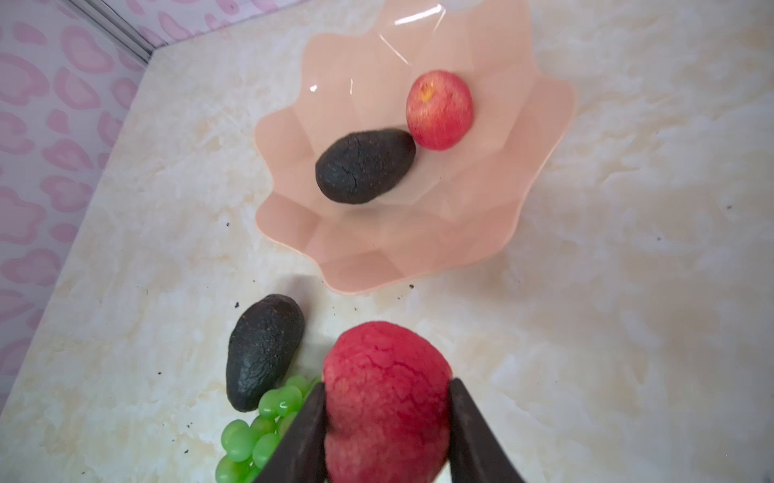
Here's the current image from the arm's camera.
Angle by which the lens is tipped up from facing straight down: 26 deg
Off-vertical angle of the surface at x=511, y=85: 44 deg
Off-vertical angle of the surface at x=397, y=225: 66 deg
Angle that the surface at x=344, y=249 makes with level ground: 43 deg
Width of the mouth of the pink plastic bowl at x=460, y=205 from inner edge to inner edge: 0.233 metres
